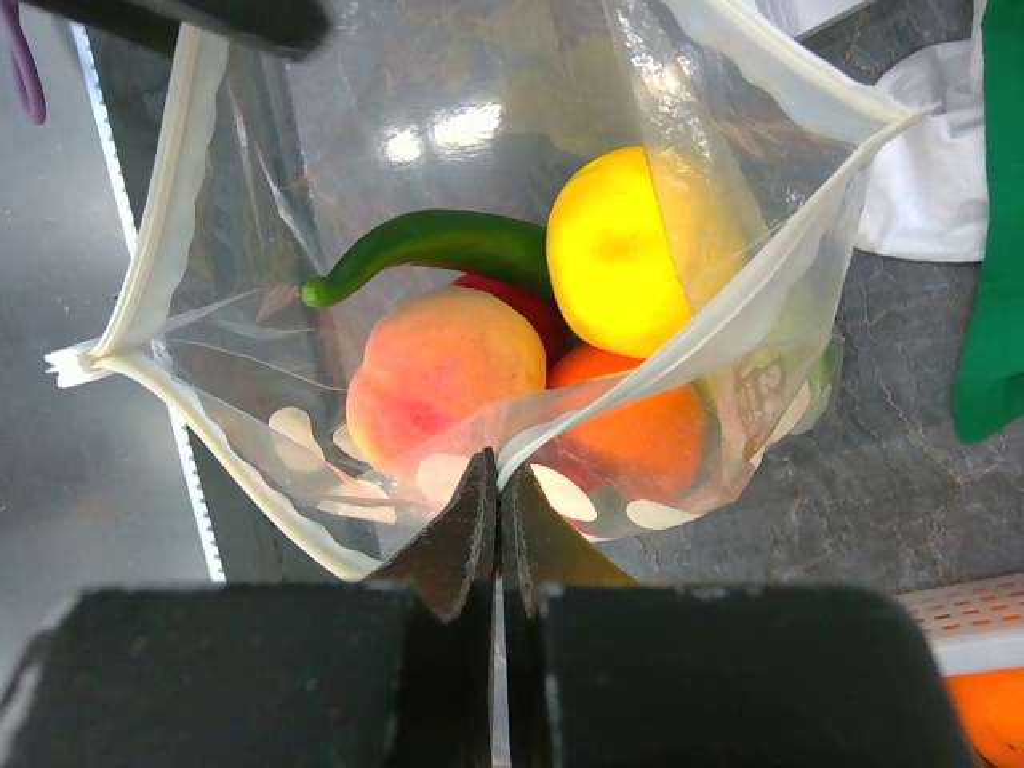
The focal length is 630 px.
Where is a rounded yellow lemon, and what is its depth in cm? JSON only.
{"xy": [620, 296], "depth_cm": 21.3}
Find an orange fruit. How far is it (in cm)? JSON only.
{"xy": [989, 696], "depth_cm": 25.3}
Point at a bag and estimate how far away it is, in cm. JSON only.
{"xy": [442, 103], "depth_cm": 33.7}
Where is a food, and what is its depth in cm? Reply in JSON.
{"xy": [453, 352], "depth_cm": 21.9}
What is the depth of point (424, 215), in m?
0.229
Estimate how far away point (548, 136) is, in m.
0.323
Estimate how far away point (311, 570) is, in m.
0.431
